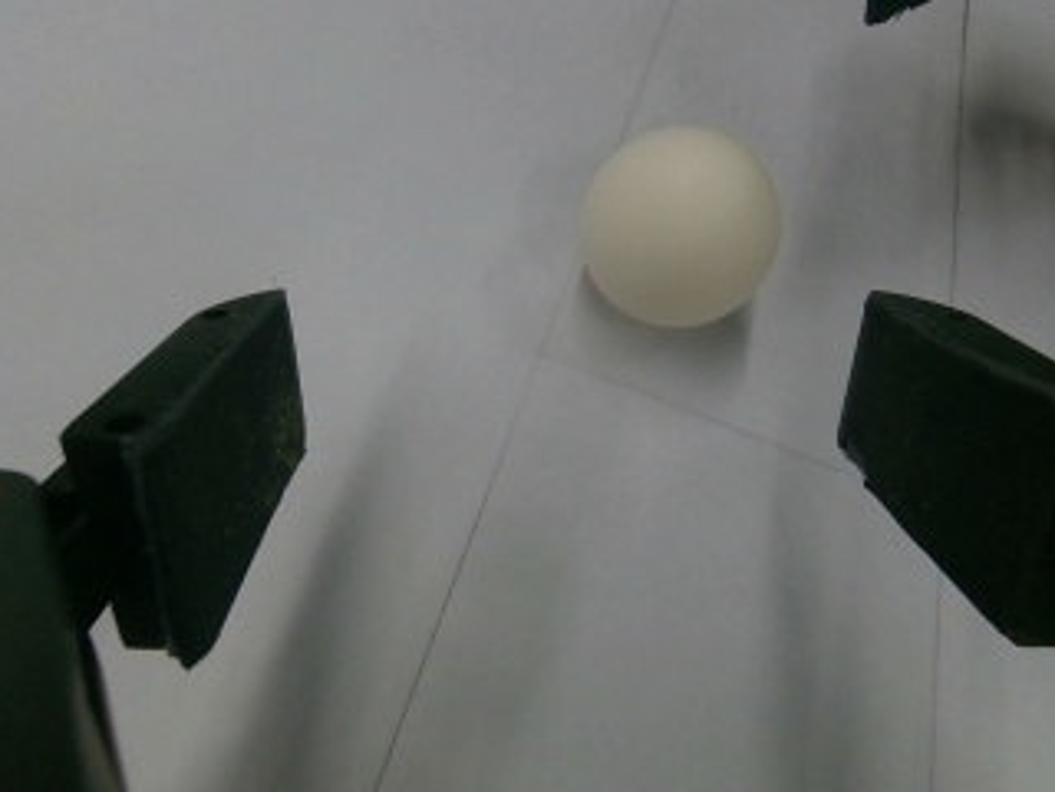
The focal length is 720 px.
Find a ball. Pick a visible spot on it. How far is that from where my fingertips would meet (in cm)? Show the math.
Where the fingertips would meet: at (558, 365), depth ≈ 10.8 cm
Ball: at (680, 229), depth ≈ 13.0 cm
Forward = object depth - fingertip depth = 13.0 - 10.8 = 2.2 cm
Right of the fingertips ≈ 2.3 cm
Down from the fingertips ≈ -2.6 cm
Total distance = sqrt(forward^2 + right^2 + down^2) = sqrt(2.2^2 + 2.3^2 + (-2.6)^2) = 4.1 cm
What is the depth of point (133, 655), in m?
0.112
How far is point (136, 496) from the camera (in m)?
0.067
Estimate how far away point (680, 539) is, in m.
0.139
